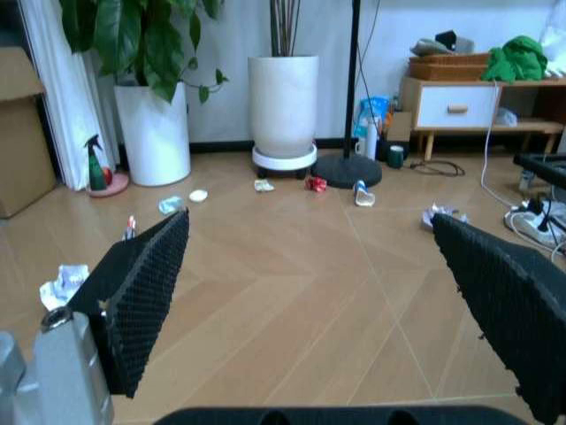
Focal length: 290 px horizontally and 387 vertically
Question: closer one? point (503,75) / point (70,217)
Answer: Point (70,217).

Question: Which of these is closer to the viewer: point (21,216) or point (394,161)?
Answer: Point (21,216).

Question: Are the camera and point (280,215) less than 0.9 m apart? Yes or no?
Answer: No.

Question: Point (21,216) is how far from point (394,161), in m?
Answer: About 2.02 m.

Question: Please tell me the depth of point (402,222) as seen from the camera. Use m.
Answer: About 1.28 m.

